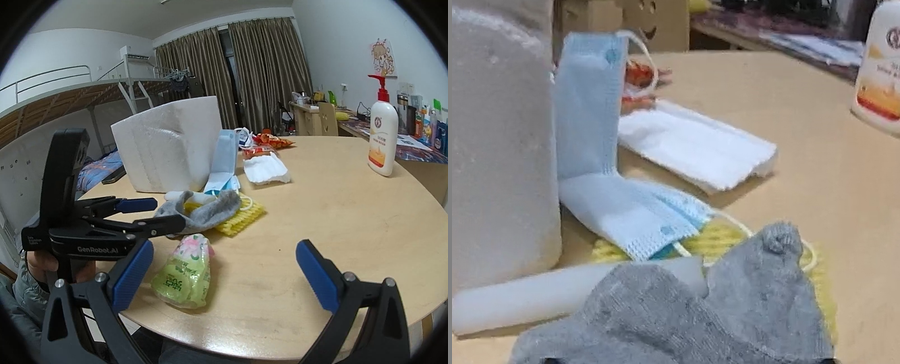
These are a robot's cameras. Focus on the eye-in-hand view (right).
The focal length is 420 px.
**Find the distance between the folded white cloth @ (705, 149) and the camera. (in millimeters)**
272 mm

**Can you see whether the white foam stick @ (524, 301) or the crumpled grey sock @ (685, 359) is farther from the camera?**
the white foam stick

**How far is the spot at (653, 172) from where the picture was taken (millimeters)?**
272 mm

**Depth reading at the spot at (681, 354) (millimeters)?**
117 mm

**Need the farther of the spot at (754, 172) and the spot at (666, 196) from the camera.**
the spot at (754, 172)

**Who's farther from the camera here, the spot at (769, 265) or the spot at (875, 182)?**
the spot at (875, 182)

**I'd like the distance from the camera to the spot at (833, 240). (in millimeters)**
227 mm

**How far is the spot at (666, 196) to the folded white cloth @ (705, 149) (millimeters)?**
69 mm

